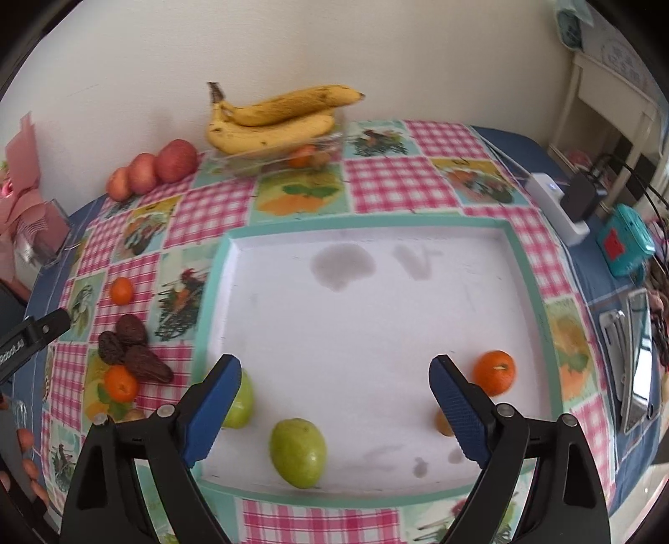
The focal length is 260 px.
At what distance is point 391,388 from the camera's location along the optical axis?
0.575ft

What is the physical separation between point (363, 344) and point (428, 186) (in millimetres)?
200

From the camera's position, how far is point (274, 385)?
18.4 centimetres

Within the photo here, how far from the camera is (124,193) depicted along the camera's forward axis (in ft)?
1.13

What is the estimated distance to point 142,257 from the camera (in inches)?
10.52

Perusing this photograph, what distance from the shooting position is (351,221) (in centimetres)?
22.5

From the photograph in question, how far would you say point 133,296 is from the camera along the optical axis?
0.24m

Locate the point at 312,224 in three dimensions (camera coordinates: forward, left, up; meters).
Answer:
(0.228, 0.019, 0.057)

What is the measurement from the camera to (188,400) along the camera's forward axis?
0.07 m

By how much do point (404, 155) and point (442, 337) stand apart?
0.26m

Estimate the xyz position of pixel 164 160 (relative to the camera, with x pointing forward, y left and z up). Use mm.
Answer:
(309, 271, 204)

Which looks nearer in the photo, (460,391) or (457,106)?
(460,391)

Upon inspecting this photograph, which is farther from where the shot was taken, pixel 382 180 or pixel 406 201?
pixel 382 180

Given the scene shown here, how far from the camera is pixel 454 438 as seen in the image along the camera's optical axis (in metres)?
0.15

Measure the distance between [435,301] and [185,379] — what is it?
229 millimetres

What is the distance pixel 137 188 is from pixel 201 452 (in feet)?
1.51

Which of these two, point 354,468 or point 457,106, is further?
point 457,106

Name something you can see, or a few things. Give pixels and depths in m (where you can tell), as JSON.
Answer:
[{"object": "small brown fruit", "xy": [443, 423]}, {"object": "charger block", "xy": [583, 196]}, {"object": "clear plastic box", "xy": [275, 161]}, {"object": "white tray", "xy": [525, 270], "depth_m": 0.187}]
